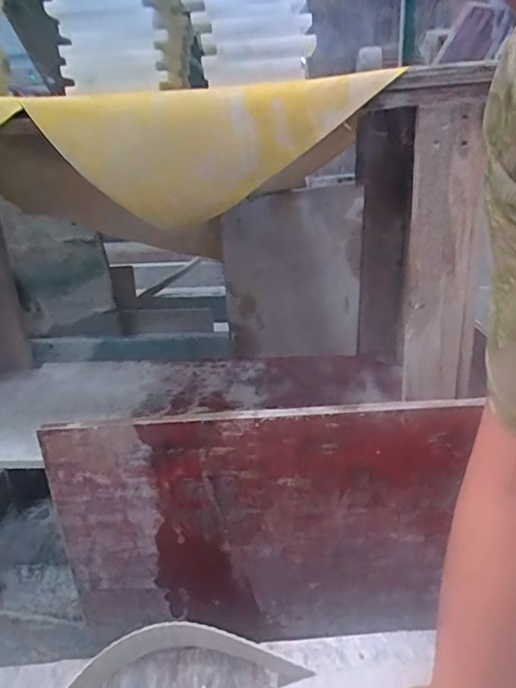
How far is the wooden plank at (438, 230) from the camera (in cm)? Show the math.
Endpoints: (453, 100), (434, 400)
Actual size ≈ 35.0 cm
Size in the image = √((453 − 434)² + (400 − 100)²) = 301 px
Focal length ≈ 500 px
Distance = focal length × actual size / size in the image = 500 × 35.0 / 301 = 58.1 cm
